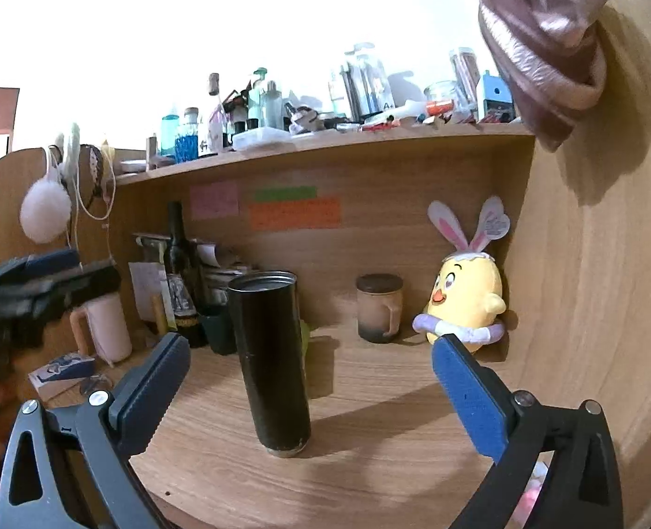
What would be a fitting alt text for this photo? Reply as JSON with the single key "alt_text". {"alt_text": "A robot gripper facing a wooden desk with a tumbler, a plush toy and a cluttered shelf above"}
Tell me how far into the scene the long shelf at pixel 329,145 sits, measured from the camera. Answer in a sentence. From the lens, the long shelf at pixel 329,145 is about 34.7 cm away.
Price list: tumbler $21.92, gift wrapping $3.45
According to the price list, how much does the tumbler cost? $21.92
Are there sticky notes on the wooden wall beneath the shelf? Yes, there are colored sticky notes on the wall under the shelf.
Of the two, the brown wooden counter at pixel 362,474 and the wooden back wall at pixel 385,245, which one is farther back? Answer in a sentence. In this photo, of the brown wooden counter at pixel 362,474 and the wooden back wall at pixel 385,245, the more distant one is the wooden back wall.
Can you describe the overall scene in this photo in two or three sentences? A wooden desk nook holds a black tumbler, a lidded mug, a dark bottle and a yellow plush toy with bunny ears. Above them, a shelf is crowded with bottles, jars and other small items. Black and blue gripper jaws reach in from the lower corners.
